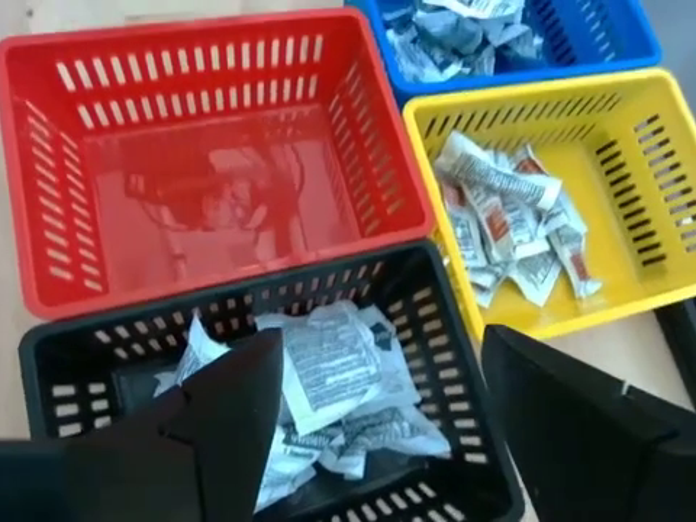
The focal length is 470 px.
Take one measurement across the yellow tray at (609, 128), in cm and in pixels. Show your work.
True span ≈ 11.3 cm
Edges: (551, 82), (616, 318)
Span in pixels = √((616 - 551)² + (318 - 82)²) = 245 px
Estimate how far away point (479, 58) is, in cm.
26.4
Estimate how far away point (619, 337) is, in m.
0.26
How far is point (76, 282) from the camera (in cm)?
18.4
